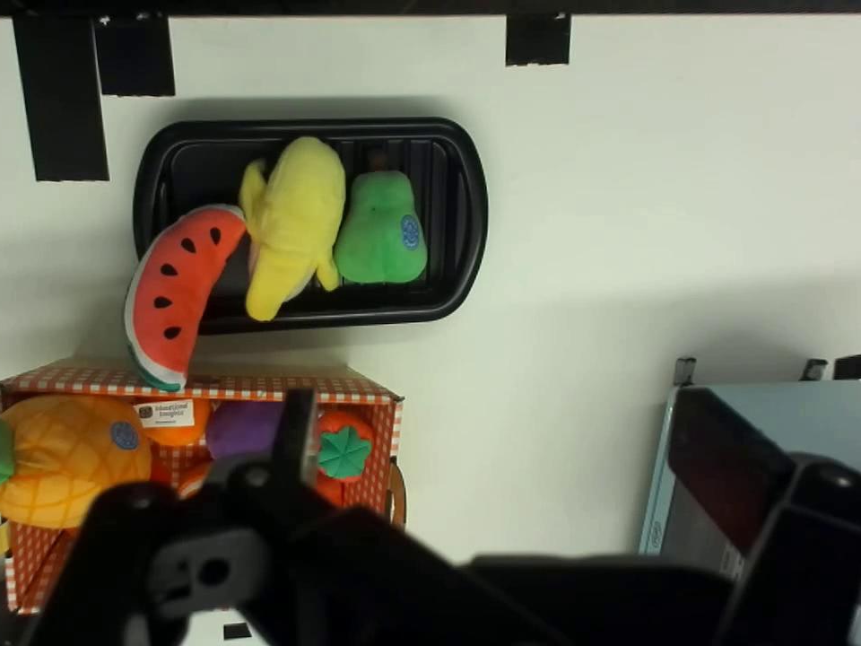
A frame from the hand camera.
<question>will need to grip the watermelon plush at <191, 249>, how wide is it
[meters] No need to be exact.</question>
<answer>0.05 m</answer>
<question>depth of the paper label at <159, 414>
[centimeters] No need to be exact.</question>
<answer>47 cm</answer>
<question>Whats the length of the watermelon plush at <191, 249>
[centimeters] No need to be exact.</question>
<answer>12 cm</answer>
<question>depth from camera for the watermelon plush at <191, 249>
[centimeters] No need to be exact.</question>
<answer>43 cm</answer>
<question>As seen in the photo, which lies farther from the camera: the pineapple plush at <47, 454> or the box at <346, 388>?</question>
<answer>The box</answer>
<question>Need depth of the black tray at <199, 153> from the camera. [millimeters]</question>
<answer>463 mm</answer>
